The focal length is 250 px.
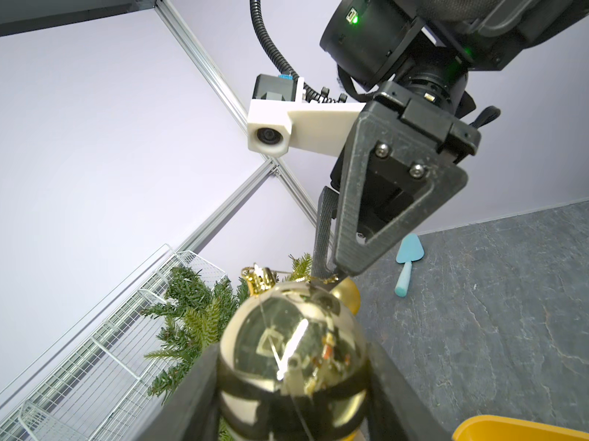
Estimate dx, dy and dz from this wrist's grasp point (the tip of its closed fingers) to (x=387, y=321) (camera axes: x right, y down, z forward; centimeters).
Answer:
(21.1, 16.3, 47.2)

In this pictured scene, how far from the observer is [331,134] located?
155 mm

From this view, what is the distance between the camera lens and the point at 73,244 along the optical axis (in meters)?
0.500

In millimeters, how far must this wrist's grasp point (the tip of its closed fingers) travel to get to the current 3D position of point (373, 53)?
175

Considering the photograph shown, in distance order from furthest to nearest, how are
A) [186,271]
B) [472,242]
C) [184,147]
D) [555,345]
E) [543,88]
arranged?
[184,147] > [472,242] > [543,88] > [555,345] > [186,271]

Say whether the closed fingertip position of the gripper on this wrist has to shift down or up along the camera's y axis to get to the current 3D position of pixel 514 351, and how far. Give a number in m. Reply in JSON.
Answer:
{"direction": "down", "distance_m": 0.135}

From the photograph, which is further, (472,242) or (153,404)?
(472,242)

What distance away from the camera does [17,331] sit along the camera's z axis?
0.431 m

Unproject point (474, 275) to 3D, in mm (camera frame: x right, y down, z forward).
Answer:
(366, 105, 517)

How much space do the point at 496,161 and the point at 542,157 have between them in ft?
0.239

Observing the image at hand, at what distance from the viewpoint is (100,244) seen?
52.9cm

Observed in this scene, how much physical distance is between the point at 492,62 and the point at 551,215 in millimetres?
538

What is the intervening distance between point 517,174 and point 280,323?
0.675m

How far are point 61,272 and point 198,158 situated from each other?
401mm

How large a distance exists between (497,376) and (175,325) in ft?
1.510

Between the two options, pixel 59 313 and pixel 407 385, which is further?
pixel 59 313

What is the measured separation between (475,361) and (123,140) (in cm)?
84.0

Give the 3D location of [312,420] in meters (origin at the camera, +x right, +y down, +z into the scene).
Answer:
(0.005, 0.049, 0.066)

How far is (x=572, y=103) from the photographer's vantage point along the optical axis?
1.464 feet

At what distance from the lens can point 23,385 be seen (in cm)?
42.1

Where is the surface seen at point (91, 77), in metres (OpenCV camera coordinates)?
(-0.496, -0.328, 0.587)

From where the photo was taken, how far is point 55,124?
0.522 m

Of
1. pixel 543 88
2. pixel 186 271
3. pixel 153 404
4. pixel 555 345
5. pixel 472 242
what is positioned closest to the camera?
pixel 153 404

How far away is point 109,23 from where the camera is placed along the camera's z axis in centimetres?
64.1

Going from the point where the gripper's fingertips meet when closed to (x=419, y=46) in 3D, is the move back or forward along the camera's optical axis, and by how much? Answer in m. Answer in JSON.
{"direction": "forward", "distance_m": 0.066}

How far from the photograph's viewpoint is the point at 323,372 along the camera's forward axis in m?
0.068
